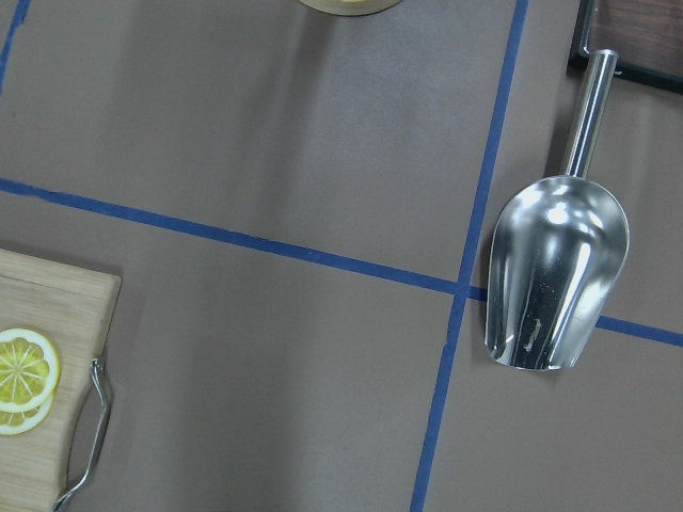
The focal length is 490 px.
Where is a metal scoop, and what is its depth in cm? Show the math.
Location: (560, 237)
Endpoints: (522, 190), (627, 240)
Size in the image = √((627 − 522)² + (240 − 190)²) = 116 px
Physical size ≈ 8.2 cm
Depth = focal length × physical size ÷ size in the image = 490 × 8.2 ÷ 116 = 34.6 cm
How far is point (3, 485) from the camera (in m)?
0.35
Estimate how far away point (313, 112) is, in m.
0.40
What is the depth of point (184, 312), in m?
0.38
